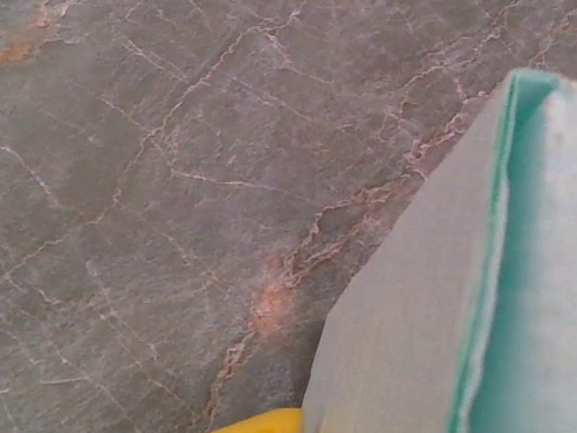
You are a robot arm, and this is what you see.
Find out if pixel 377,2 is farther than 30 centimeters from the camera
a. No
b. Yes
a
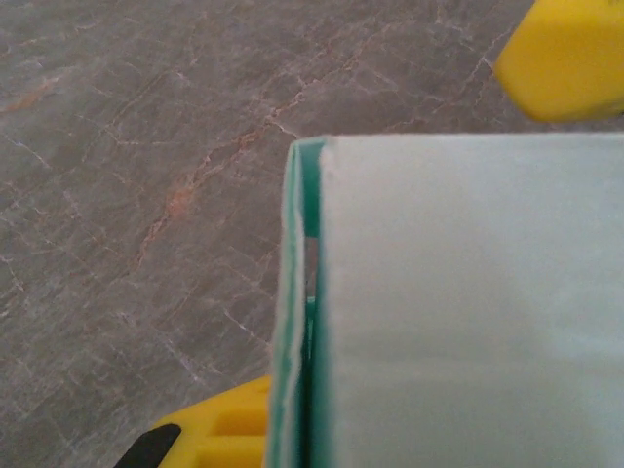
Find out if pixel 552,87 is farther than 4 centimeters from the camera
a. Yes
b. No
a
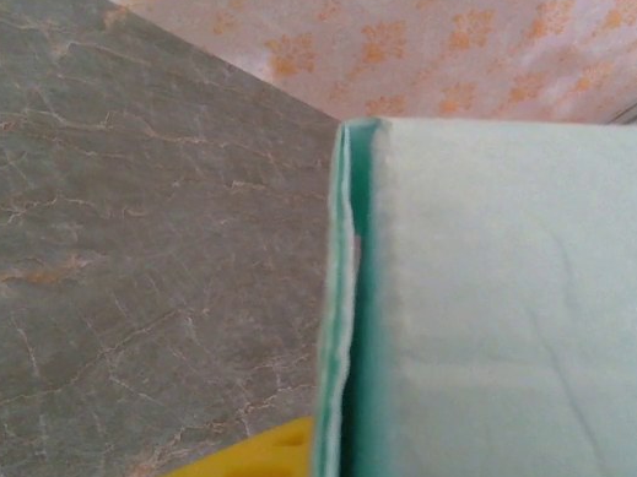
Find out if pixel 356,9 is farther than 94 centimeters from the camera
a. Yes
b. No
b
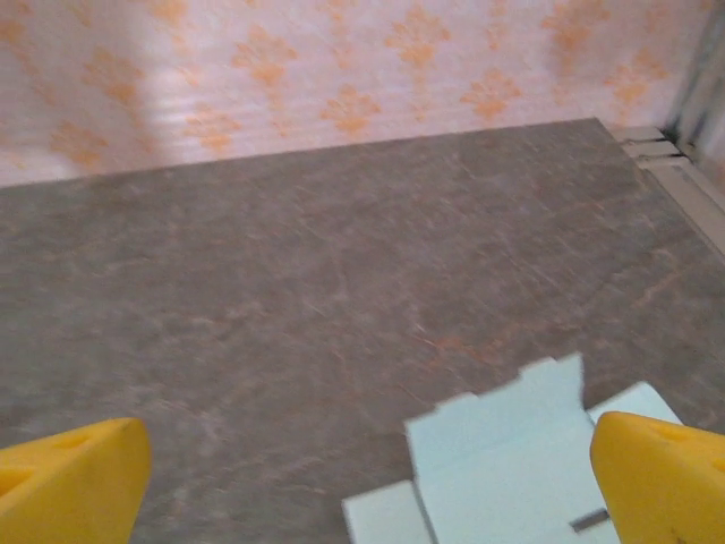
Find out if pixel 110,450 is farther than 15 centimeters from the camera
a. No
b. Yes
a
